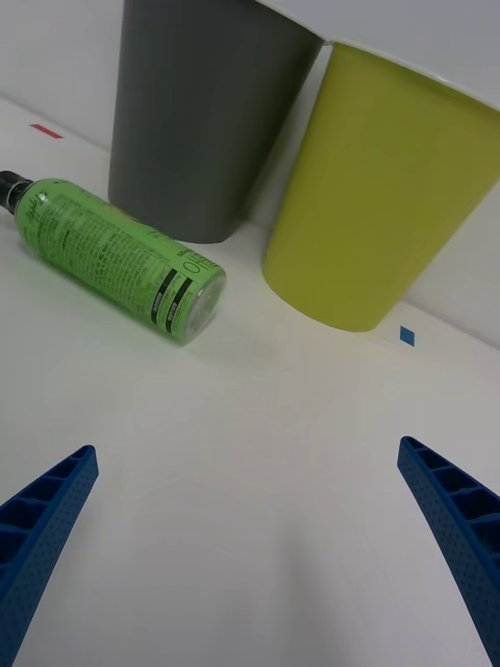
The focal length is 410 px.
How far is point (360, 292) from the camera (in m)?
0.405
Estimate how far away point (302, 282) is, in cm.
41.7
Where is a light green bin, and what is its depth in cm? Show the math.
Location: (380, 194)
Edges: (344, 329), (428, 77)
Size in pixels = sqrt((428 - 344)^2 + (329 - 77)^2) = 266 px
True size: about 23.2 cm
Distance = focal length * true size / size in pixels = 410 * 23.2 / 266 = 35.8 cm
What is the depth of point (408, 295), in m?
0.566
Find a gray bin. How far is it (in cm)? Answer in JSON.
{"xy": [198, 115], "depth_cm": 36.3}
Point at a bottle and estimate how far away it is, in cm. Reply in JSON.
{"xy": [115, 255], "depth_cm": 29.1}
